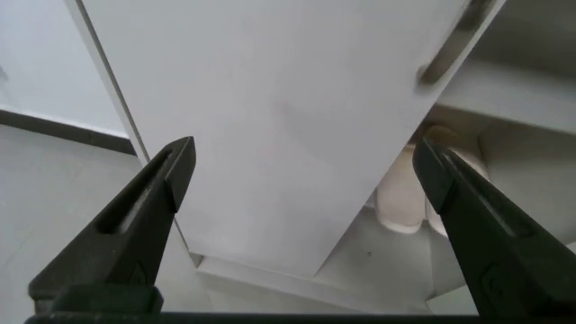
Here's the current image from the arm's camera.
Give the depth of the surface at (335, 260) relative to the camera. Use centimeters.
58.9 cm

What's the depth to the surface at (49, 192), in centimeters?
78.0 cm

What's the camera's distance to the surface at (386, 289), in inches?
21.9 in

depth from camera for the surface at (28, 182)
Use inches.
30.8 in

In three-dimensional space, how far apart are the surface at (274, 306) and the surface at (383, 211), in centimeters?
33.5 cm

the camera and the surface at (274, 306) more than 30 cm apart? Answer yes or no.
yes

